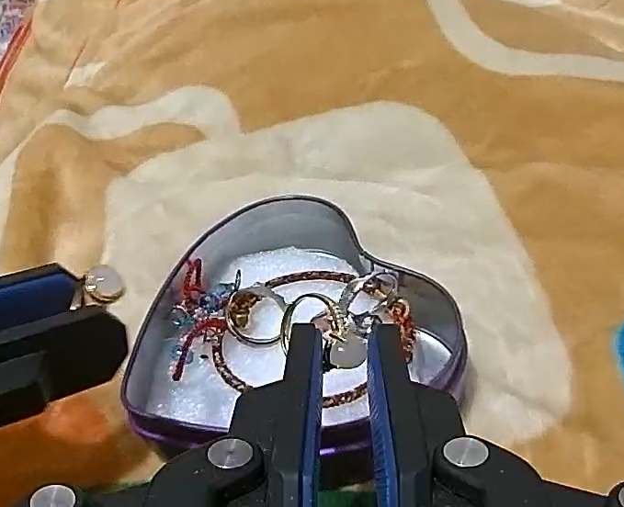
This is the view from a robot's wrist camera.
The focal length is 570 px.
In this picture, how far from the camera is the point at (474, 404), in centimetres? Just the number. 17.0
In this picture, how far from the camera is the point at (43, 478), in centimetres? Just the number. 17.1
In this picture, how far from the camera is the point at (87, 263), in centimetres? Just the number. 23.6
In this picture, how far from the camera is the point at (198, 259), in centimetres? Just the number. 19.6
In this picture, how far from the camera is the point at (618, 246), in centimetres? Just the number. 18.9
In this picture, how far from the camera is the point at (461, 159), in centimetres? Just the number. 23.4
